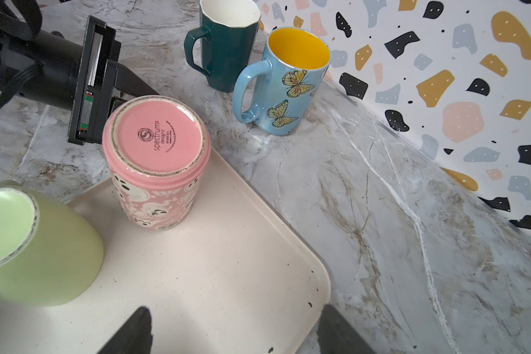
fingertips to the dark green mug seen at <230, 14> along approach axis (metres) = 0.368
forward reach from the fingertips to the pale green mug seen at <17, 246> (metres) = 0.066
the pale green mug seen at <17, 246> lateral offset relative to the gripper (metres) = 0.144 to the left
depth to the blue butterfly mug seen at <290, 70> (metres) = 0.285
TCP line-up move for the dark green mug seen at <230, 14> (metres) = 0.003 to the left and 0.132 up
jaw tip to the cream plastic tray seen at <228, 278> distance (metres) = 0.181
